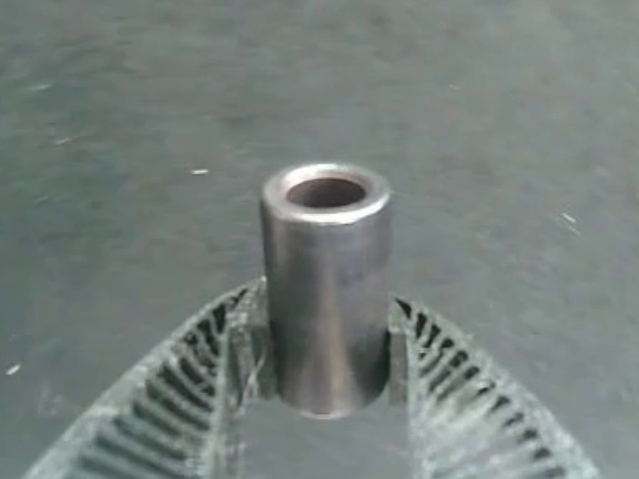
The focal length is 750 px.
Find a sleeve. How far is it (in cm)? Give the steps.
Pixel: (326, 284)
Opposite edges: (324, 418), (327, 163)
Apparent size = √((327 − 324)² + (418 − 163)²) = 255 px
Actual size ≈ 4.2 cm
Depth = focal length × actual size ÷ apparent size = 750 × 4.2 ÷ 255 = 12.4 cm
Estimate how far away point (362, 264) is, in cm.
11.3
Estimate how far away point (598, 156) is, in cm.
24.8
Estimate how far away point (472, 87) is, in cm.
24.4
